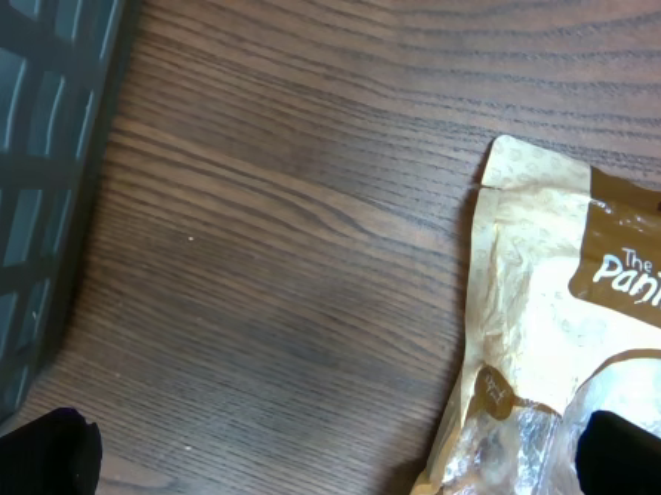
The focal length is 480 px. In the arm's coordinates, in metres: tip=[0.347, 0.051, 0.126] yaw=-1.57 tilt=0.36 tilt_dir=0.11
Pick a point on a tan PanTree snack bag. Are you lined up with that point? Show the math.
Tan PanTree snack bag: at (632, 279)
Spot straight below the gripper: (331, 310)
Gap right in the picture ≈ 0.121 m
Gap up in the picture ≈ 0.020 m
Picture right, in the arm's axes = (cos(yaw), sin(yaw)) = (cos(-1.57), sin(-1.57)) = (0.001, -1.000)
Picture up, in the arm's axes = (-sin(yaw), cos(yaw)) = (1.000, 0.001)
Move = gap right × picture right + gap up × picture up = 0.121 × (0.001, -1.000) + 0.020 × (1.000, 0.001) = (0.020, -0.121) m
Target = tip + move = (0.347, 0.051) + (0.020, -0.121) = (0.367, -0.070) m
Length of the move = √(0.020² + (-0.121)²) = 0.123 m
Lined up (within 0.02 m)? 0.123 ≥ 0.02, so no
